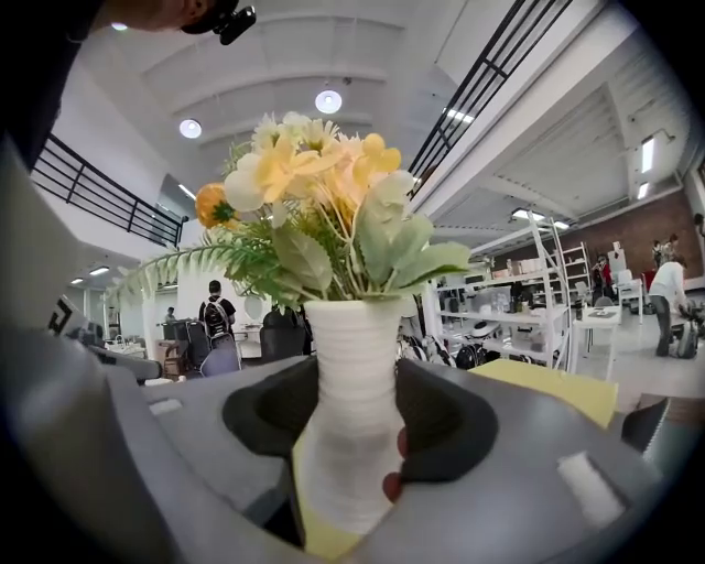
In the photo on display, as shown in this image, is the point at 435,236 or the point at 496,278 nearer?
the point at 496,278

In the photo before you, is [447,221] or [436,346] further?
[447,221]

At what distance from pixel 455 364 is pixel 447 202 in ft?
7.29

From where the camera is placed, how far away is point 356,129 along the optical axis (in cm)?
434.5

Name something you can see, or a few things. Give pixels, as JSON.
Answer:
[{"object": "white pot", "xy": [350, 397]}]

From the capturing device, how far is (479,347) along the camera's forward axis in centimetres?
165.3

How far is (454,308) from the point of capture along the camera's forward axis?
243.0cm

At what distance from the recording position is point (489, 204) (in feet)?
9.04

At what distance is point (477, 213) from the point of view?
314.1cm

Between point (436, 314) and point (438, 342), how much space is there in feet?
2.62

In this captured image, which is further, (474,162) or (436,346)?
(436,346)

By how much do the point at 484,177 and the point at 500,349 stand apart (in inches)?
84.66

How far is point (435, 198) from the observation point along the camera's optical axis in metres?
2.33

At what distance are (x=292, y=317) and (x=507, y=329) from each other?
2732 millimetres

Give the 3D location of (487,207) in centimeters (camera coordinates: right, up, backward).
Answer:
(284.7, 152.6, -288.0)

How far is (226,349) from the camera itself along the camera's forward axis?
132.4cm

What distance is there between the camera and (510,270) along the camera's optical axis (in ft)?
4.83

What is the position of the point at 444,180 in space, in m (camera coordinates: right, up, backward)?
(1.291, 1.424, -2.041)
